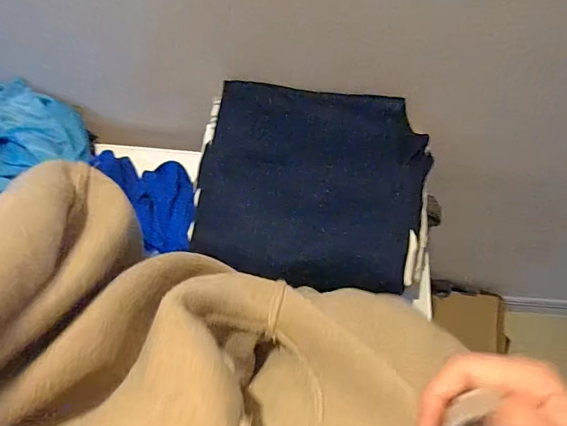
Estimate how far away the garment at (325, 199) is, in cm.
59.7
